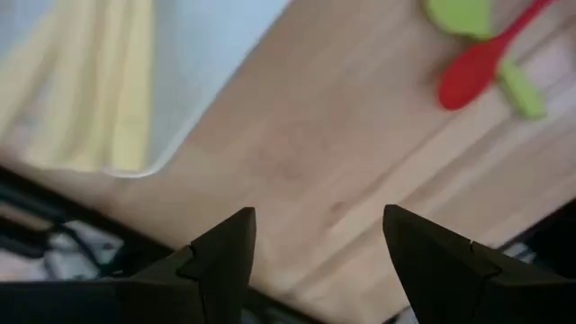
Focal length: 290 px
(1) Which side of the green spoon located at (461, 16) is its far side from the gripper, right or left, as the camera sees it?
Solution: right
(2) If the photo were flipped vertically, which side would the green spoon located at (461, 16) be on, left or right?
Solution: right
